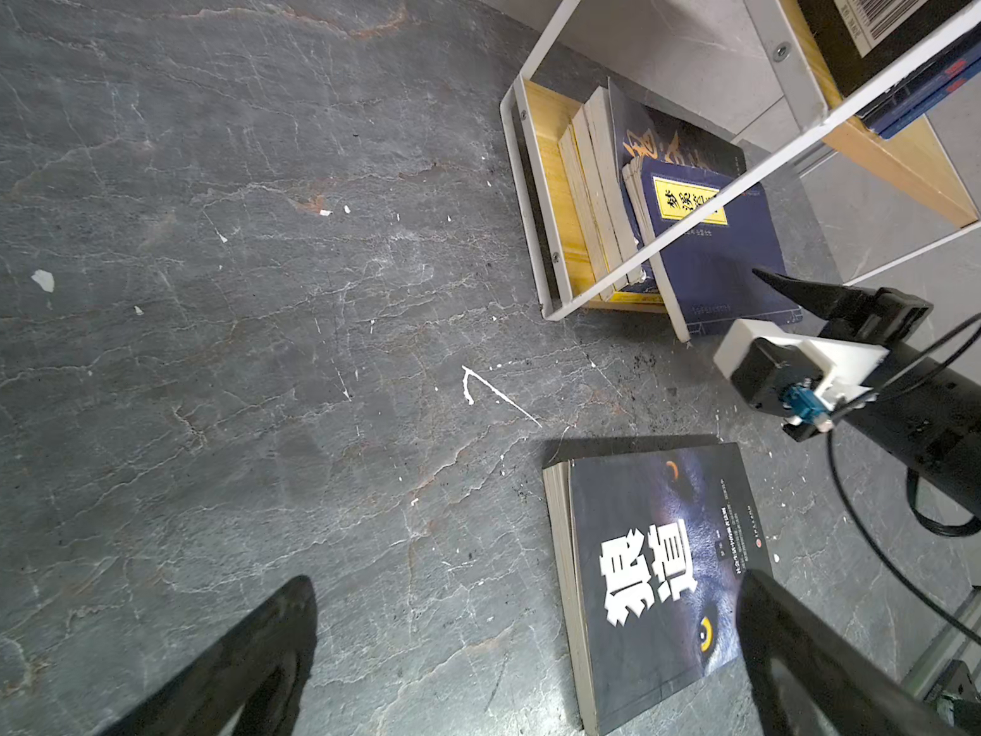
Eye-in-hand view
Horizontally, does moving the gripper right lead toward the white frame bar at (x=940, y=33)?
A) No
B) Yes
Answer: B
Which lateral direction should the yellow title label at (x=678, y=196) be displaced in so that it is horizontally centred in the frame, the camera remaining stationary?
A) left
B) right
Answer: A
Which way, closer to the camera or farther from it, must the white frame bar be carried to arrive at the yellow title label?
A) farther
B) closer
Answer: A
